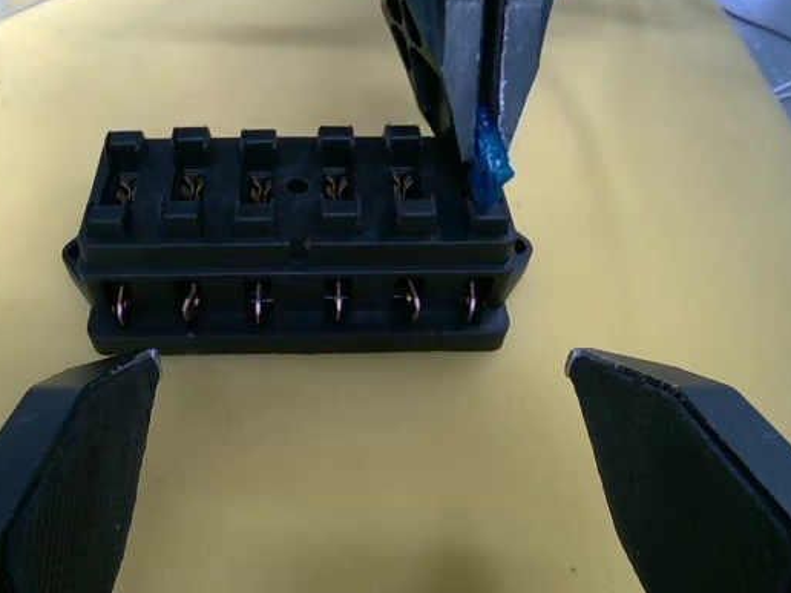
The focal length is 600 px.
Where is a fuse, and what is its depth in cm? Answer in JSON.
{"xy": [489, 153], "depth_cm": 12.1}
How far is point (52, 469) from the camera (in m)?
0.065
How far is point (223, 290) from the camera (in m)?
0.130
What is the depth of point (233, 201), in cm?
13.0
